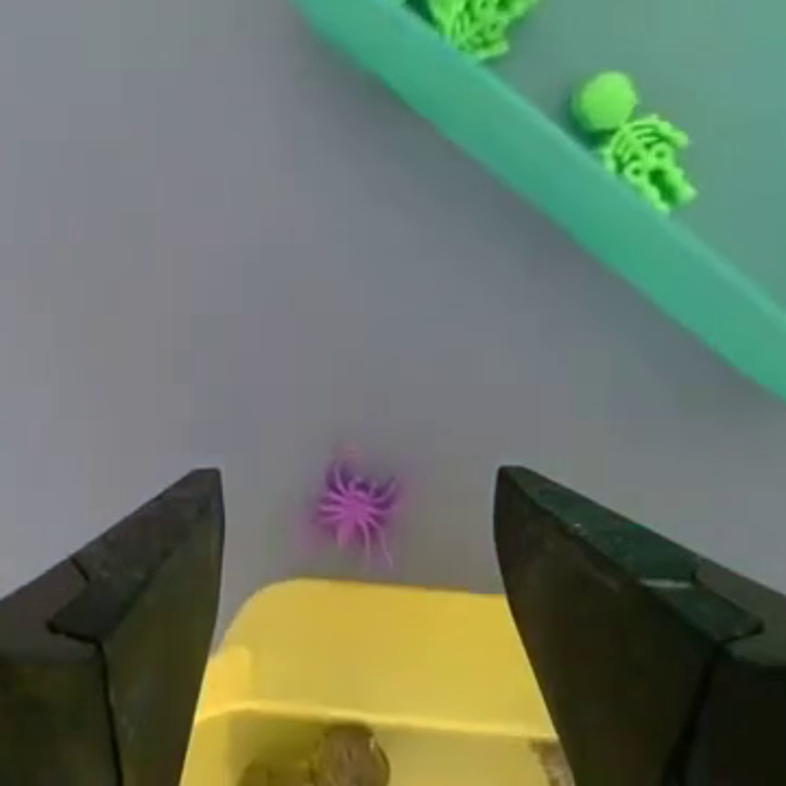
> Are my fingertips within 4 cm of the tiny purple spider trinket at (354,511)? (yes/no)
No.
